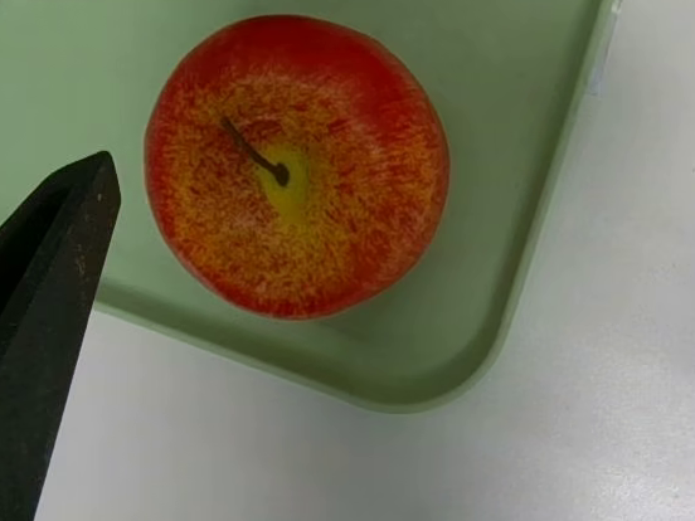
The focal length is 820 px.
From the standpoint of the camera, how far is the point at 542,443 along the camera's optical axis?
0.252 meters

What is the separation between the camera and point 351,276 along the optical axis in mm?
195

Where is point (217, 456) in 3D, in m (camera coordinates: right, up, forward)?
(-0.043, -0.065, 0.275)

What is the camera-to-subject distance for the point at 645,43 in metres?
0.238

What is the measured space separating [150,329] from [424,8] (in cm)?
13.5

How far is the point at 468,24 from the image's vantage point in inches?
9.71

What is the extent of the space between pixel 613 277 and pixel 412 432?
0.079 meters

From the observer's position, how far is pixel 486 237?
0.250 m

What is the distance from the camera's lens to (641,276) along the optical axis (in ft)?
0.797

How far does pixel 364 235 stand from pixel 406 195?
1.4 centimetres

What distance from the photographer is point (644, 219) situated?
0.793ft

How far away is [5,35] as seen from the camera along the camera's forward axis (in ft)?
0.918

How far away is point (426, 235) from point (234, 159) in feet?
0.166

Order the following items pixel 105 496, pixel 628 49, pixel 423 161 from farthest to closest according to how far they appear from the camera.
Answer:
1. pixel 105 496
2. pixel 628 49
3. pixel 423 161

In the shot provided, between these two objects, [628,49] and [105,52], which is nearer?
[628,49]

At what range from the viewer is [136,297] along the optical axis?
10.82 inches

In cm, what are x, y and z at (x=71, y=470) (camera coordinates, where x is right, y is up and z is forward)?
(-9.5, -7.2, 28.6)

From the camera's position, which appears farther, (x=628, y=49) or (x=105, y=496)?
(x=105, y=496)

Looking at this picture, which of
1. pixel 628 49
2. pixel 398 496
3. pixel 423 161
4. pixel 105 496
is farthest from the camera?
pixel 105 496

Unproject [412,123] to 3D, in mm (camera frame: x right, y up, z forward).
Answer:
(15, 32, 192)

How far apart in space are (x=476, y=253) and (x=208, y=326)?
91mm

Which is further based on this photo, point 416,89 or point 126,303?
point 126,303
